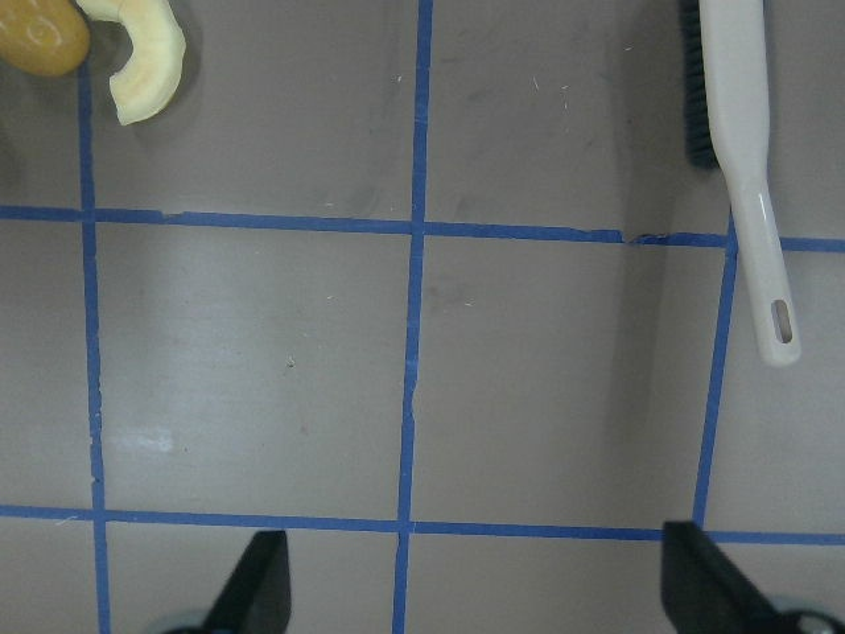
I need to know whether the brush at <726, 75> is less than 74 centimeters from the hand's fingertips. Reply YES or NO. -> YES
